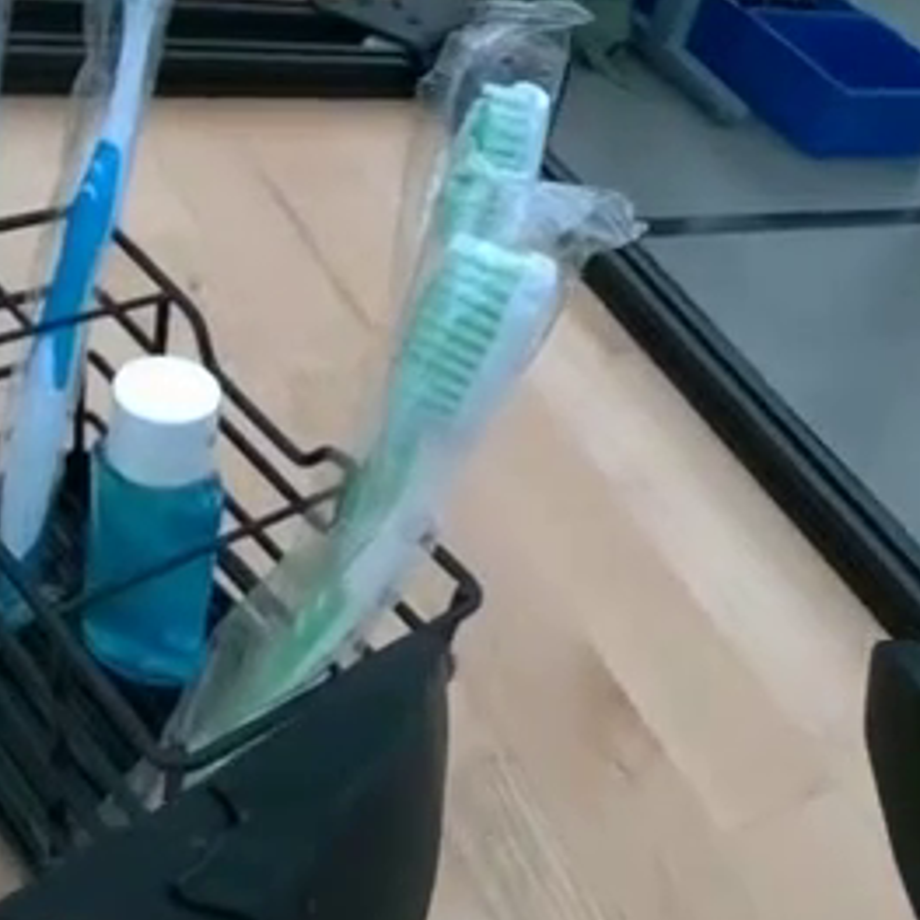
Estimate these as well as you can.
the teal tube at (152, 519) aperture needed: 3 cm.
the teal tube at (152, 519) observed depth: 25 cm.
